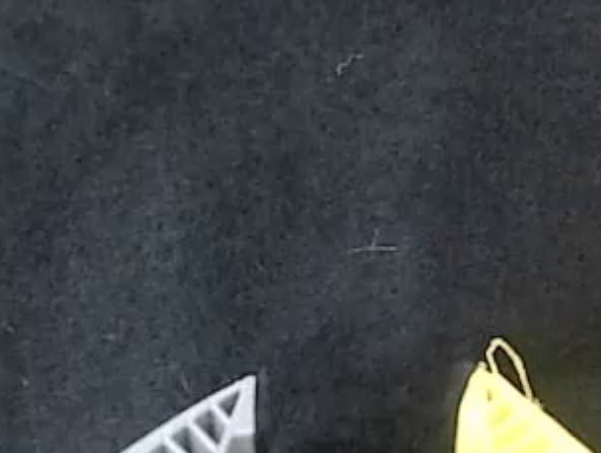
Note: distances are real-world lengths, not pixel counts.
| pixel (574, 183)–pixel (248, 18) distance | 5.7cm |
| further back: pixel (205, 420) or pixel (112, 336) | pixel (112, 336) |
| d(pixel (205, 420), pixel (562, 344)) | 5.6cm |
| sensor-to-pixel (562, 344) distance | 13.4cm |
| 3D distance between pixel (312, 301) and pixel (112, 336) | 3.1cm |
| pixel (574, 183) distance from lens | 13.9cm |
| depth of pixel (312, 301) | 13.8cm |
